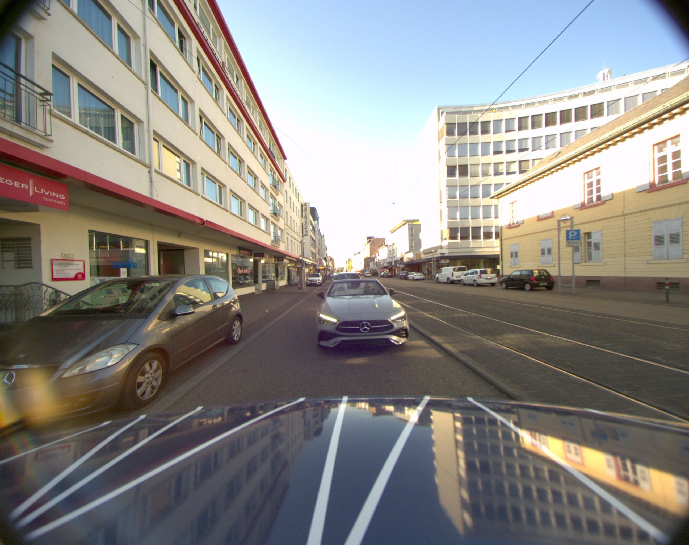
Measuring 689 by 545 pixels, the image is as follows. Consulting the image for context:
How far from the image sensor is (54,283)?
5491 mm

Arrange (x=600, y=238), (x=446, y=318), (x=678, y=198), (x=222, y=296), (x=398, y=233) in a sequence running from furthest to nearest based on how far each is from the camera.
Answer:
1. (x=398, y=233)
2. (x=600, y=238)
3. (x=678, y=198)
4. (x=446, y=318)
5. (x=222, y=296)

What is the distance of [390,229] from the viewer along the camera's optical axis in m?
76.5

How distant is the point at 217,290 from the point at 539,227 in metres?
24.3

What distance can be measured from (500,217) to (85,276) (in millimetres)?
29647

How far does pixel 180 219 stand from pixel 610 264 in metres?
22.5

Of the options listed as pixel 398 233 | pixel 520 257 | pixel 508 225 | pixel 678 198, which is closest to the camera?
pixel 678 198

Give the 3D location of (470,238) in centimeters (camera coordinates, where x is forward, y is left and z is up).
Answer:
(3745, -1925, 575)

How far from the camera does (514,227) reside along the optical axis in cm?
2276

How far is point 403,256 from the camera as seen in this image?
64.2 metres

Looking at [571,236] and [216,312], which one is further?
[571,236]

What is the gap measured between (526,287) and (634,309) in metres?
7.10

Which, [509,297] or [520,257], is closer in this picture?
[509,297]

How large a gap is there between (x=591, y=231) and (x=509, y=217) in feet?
25.9

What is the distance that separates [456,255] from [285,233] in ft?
81.0

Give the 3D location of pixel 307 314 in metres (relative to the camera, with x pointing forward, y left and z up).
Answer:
(10.31, 1.66, -1.65)

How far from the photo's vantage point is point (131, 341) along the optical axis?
2.91m

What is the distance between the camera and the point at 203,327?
419cm

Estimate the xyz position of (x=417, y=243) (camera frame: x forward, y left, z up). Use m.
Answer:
(57.49, -17.16, 7.57)

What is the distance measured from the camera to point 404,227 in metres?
60.8

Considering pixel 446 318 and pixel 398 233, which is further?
pixel 398 233

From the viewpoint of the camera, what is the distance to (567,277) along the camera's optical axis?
1765cm

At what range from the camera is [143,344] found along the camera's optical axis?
2988mm
